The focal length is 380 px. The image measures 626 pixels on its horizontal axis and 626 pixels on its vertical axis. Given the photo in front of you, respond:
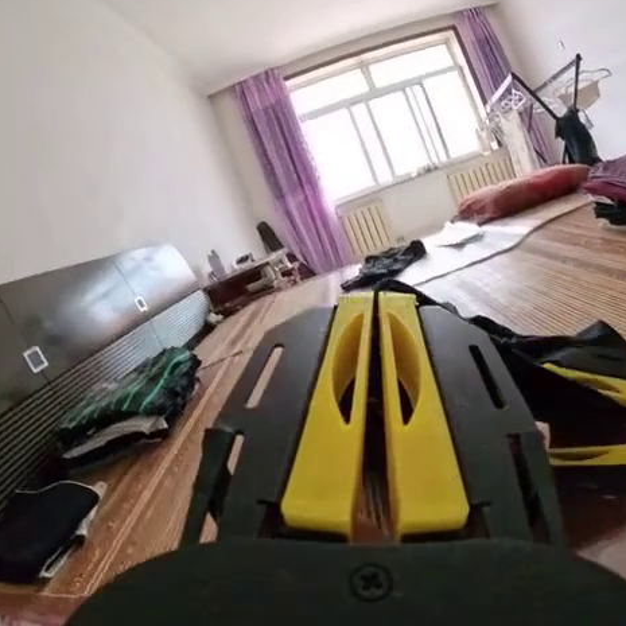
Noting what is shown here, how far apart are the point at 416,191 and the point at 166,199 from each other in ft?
10.124

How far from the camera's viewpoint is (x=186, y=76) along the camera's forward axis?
368.7 centimetres

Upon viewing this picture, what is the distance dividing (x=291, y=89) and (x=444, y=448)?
5166 mm

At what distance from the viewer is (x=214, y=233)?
3402 millimetres

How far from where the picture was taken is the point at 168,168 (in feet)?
9.301

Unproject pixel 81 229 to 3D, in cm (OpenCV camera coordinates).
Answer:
(-115.3, -38.7, 167.4)

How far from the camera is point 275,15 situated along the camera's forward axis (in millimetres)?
3101

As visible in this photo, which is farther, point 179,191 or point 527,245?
point 179,191

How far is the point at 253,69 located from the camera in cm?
406.9

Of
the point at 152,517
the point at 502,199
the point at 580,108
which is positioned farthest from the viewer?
the point at 580,108

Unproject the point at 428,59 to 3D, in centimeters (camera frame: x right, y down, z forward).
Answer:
(141.3, -328.2, 407.8)

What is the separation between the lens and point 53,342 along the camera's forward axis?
119.3 cm

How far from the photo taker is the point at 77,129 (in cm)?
176.0

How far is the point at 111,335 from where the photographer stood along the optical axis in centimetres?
152.2

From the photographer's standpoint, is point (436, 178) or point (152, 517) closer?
point (152, 517)

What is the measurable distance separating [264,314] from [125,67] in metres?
2.303

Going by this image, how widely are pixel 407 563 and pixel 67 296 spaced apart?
1653mm

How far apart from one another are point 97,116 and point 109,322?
137.7 centimetres

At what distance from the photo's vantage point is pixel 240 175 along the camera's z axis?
4566 mm

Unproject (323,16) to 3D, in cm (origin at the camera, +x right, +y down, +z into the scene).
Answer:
(1.0, -316.4, 332.8)

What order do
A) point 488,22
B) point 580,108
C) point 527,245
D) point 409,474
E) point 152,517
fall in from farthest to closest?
point 488,22 > point 580,108 > point 527,245 > point 152,517 > point 409,474

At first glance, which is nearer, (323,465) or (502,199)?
(323,465)

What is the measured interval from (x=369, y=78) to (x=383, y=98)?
32.1 centimetres
